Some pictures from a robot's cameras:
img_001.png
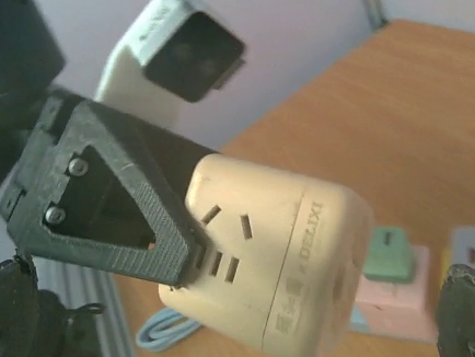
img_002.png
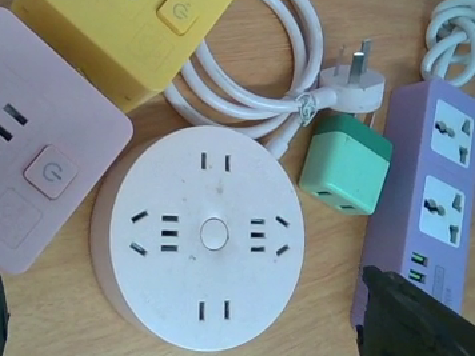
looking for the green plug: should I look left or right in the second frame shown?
Right.
